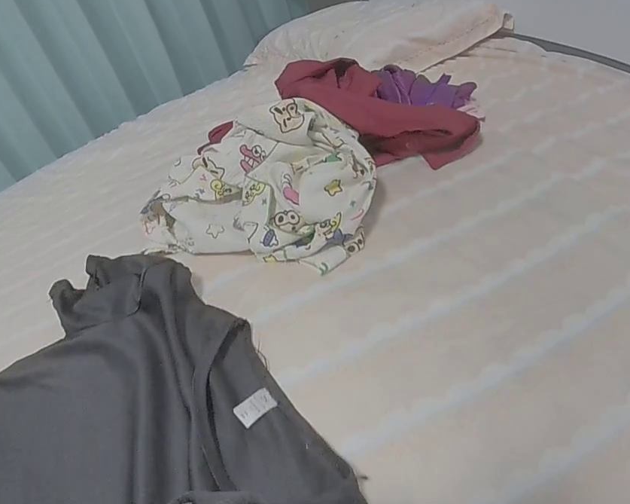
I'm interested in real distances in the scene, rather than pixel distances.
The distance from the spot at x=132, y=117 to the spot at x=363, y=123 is 51.0 in.
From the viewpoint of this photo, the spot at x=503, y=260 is 14.8 in away.
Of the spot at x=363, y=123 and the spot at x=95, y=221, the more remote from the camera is the spot at x=95, y=221.
